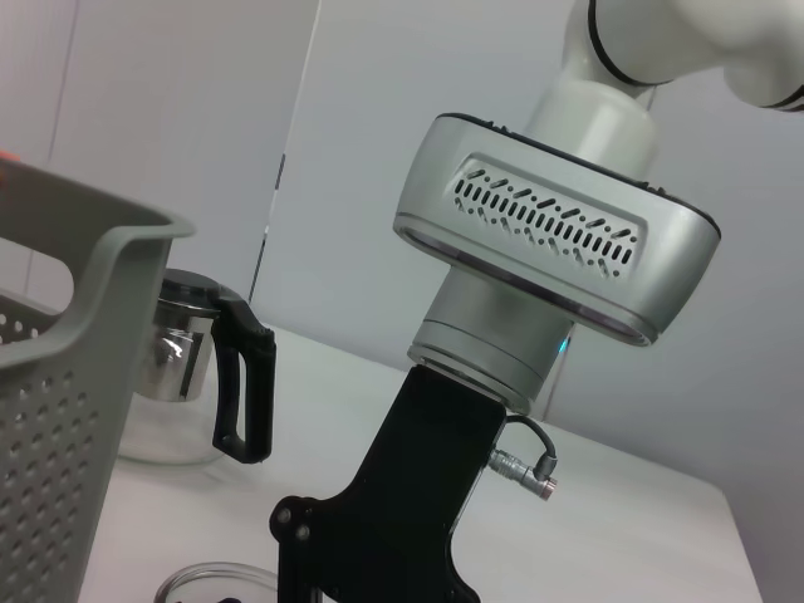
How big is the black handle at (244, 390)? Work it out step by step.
Actual span ≈ 10.9 cm
Opposite edges: (244, 300), (244, 462)
Apparent span = 462 - 300 = 162 px
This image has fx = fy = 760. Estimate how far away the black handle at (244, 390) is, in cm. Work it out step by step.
Depth = focal length * actual span / apparent span = 760 * 10.9 / 162 = 51.1 cm
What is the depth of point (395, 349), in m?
0.921
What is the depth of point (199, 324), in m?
0.502
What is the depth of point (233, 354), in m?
0.515
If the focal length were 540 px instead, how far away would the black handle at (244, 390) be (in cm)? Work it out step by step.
Depth = focal length * actual span / apparent span = 540 * 10.9 / 162 = 36.3 cm
